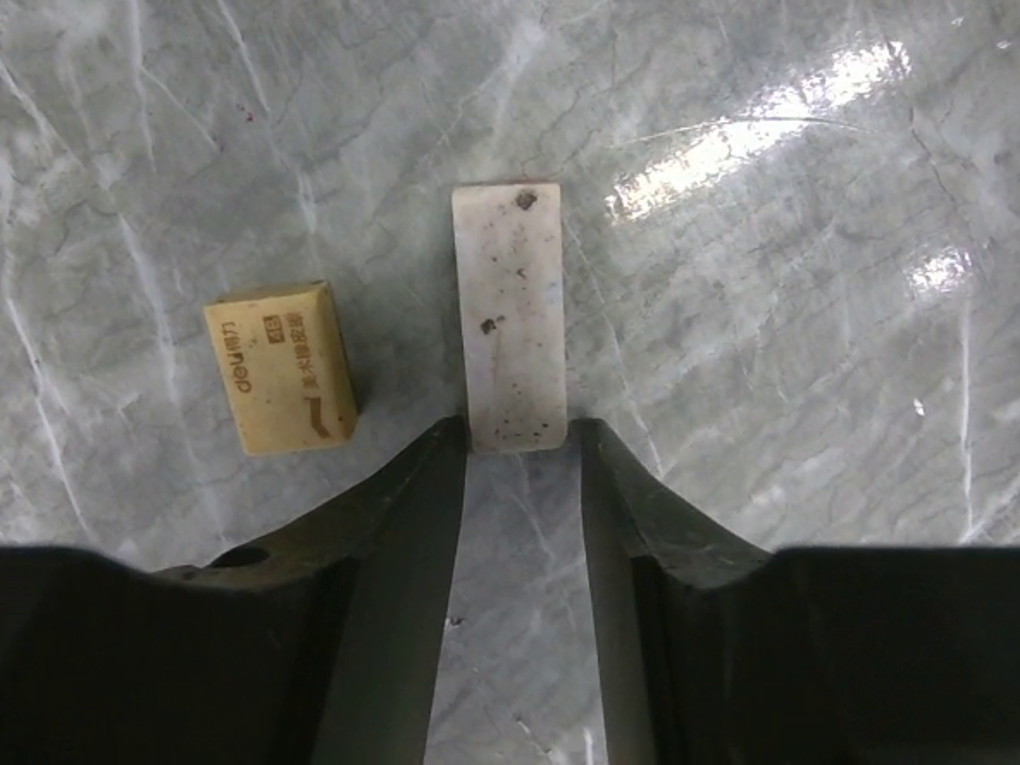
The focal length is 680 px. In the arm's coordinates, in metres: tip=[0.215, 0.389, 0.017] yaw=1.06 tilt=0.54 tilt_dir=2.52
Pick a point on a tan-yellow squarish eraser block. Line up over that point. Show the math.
Tan-yellow squarish eraser block: at (276, 335)
Going straight down, the gripper lands at: (519, 431)
Offset right in the picture: about -0.046 m
Offset up in the picture: about 0.027 m
Picture right, in the arm's axes = (cos(yaw), sin(yaw)) = (cos(1.06), sin(1.06)) = (0.489, 0.872)
Picture up, in the arm's axes = (-sin(yaw), cos(yaw)) = (-0.872, 0.489)
Move = offset right * picture right + offset up * picture up = -0.046 * (0.489, 0.872) + 0.027 * (-0.872, 0.489) = (-0.046, -0.027) m
New position = tip + move = (0.215, 0.389) + (-0.046, -0.027) = (0.169, 0.362) m
Distance to move = sqrt((-0.046)^2 + (-0.027)^2) = 0.053 m
Lined up before moving (within 0.02 m)? 0.053 >= 0.02, so no
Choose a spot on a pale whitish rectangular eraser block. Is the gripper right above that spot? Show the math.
Pale whitish rectangular eraser block: at (505, 223)
Going straight down, the gripper lands at: (519, 431)
Offset right in the picture: about -0.002 m
Offset up in the picture: about 0.047 m
Picture right, in the arm's axes = (cos(yaw), sin(yaw)) = (cos(1.06), sin(1.06)) = (0.489, 0.872)
Picture up, in the arm's axes = (-sin(yaw), cos(yaw)) = (-0.872, 0.489)
Move = offset right * picture right + offset up * picture up = -0.002 * (0.489, 0.872) + 0.047 * (-0.872, 0.489) = (-0.042, 0.021) m
New position = tip + move = (0.215, 0.389) + (-0.042, 0.021) = (0.173, 0.410) m
Distance to move = sqrt((-0.042)^2 + 0.021^2) = 0.047 m
Lined up (within 0.02 m)? 0.047 >= 0.02, so no
